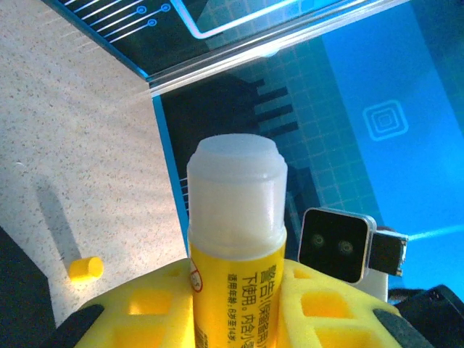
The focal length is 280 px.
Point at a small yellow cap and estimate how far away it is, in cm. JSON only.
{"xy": [84, 270], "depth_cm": 30.0}
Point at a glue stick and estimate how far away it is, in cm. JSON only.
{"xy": [235, 170], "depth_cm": 5.7}
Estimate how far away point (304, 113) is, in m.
0.64
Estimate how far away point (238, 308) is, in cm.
6.5
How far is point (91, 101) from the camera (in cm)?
42.8
